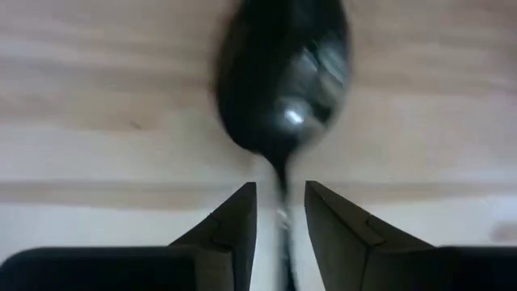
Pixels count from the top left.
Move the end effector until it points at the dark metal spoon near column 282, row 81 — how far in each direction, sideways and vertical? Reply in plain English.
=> About 0.003 m left and 0.047 m up.
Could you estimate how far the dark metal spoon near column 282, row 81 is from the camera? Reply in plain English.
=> The camera is 0.087 m from the dark metal spoon near column 282, row 81.
